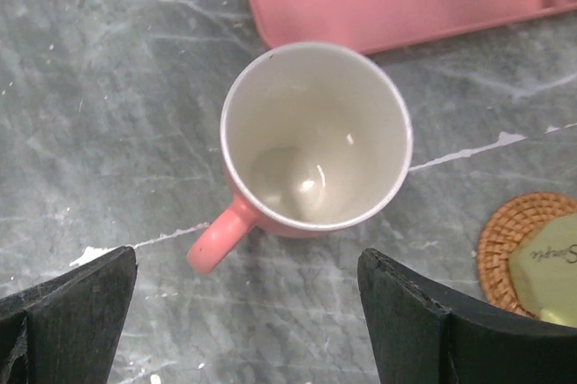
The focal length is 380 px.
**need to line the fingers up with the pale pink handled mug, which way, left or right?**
right

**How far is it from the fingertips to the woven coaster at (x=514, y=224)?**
215mm

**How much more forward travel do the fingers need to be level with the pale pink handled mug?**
97mm

